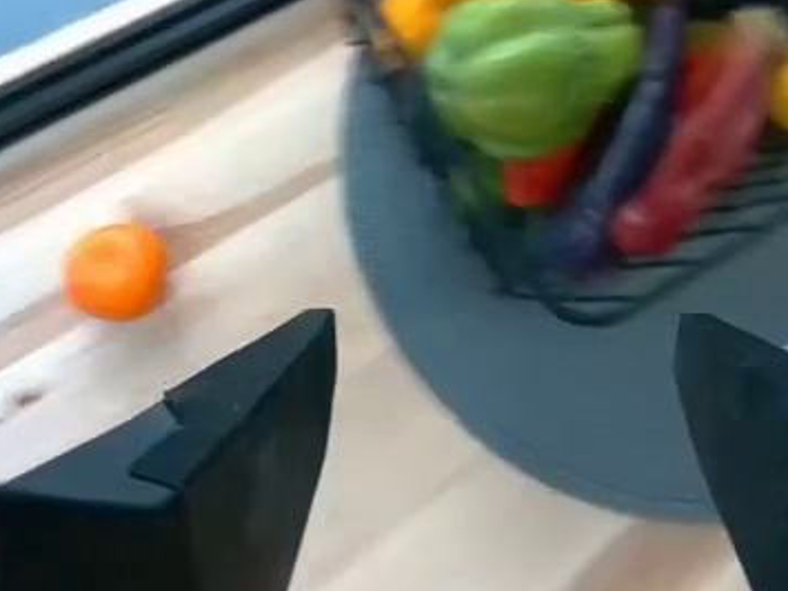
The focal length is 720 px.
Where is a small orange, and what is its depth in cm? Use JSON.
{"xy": [114, 269], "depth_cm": 31.0}
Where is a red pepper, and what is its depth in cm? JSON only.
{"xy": [698, 138], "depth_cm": 28.4}
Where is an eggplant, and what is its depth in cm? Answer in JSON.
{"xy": [622, 145], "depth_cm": 29.7}
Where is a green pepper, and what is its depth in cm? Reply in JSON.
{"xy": [522, 67], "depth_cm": 25.7}
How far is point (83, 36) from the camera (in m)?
0.351
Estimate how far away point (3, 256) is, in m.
0.331
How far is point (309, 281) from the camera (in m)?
0.351
